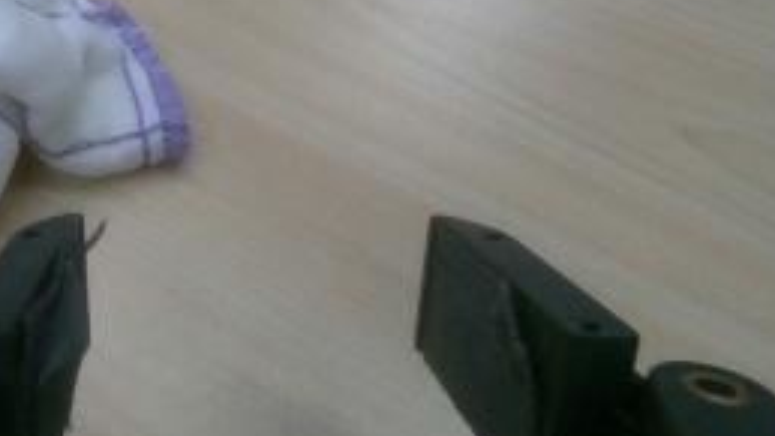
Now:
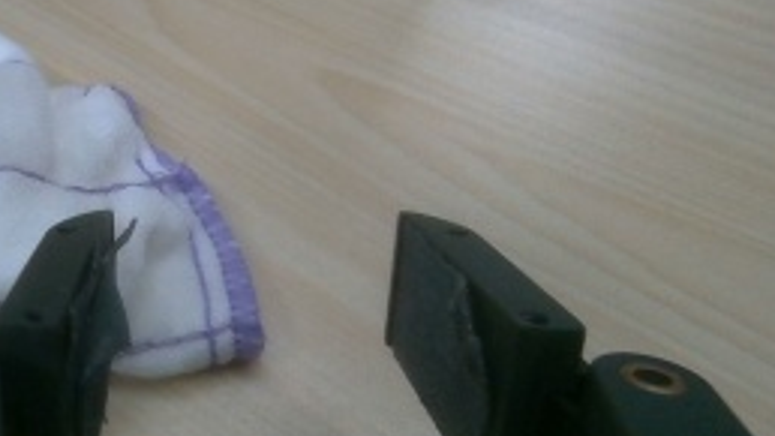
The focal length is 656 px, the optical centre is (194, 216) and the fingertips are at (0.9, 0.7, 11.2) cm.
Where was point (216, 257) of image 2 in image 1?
[146, 77]
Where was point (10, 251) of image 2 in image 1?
out of view
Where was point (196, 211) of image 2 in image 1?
[127, 42]
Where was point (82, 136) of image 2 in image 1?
out of view
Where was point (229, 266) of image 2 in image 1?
[158, 84]
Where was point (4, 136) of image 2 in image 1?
out of view
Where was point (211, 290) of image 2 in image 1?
[142, 101]
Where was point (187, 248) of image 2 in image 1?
[120, 69]
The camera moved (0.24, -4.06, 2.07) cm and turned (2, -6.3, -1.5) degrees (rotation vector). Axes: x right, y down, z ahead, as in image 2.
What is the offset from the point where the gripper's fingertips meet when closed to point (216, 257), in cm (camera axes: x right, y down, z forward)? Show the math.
Same point in image 1: (146, 77)
Lens distortion: small
Corrected for the turn = (146, 77) rotated by (-2, 6.3, 1.5) degrees = (222, 101)
Parallax in y = 101 - 257 = -156 px
Pixels from centre = 101 - 216 = -115 px
Depth = (focal length * move down - pixels from centre * move ahead) / parallax = (656 * (-4.06) - (-115) * 2.07) / (-156) = (-2663.36 - (-238.05)) / (-156) = -2425.31 / (-156) = 15.5 cm
Right of the camera = (x - centre x) * depth / focal length = (216 - 194) * 15.5 / 656 = 0.5 cm
Down from the camera = (y - centre y) * depth / focal length = (257 - 216) * 15.5 / 656 = 1.0 cm
Offset = (right, down, depth) - fingertips = (0.5, 1.0, 15.5) - (0.9, 0.7, 11.2) = (-0.4, 0.3, 4.3) cm
If I closed now, would that point be between the fingertips? no
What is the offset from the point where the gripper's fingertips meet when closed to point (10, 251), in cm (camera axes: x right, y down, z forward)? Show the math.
Same point in image 1: out of view, so can't triangulate
Estimated depth ~ 12.0 cm
Right of the camera = (x - centre x) * depth / focal length = (10 - 194) * 12.0 / 656 = -3.4 cm
Down from the camera = (y - centre y) * depth / focal length = (251 - 216) * 12.0 / 656 = 0.6 cm
Offset = (right, down, depth) - fingertips = (-3.4, 0.6, 12.0) - (0.9, 0.7, 11.2) = (-4.3, -0.1, 0.8) cm
If I closed now, would that point be between the fingertips? maybe
